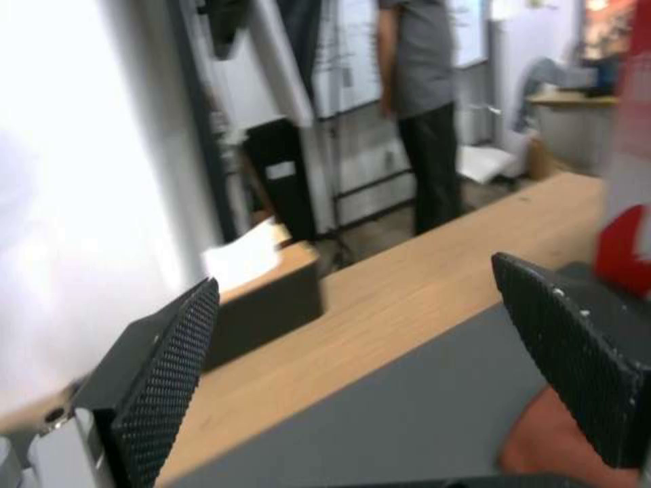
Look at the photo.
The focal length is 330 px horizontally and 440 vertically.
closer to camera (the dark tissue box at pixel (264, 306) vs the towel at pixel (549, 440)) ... The towel
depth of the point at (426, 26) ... 47.7 inches
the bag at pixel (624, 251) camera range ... 17.7 inches
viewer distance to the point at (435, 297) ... 20.2 inches
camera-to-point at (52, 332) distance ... 22.6 inches
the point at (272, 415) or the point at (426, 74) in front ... The point at (272, 415)
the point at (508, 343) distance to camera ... 16.3 inches
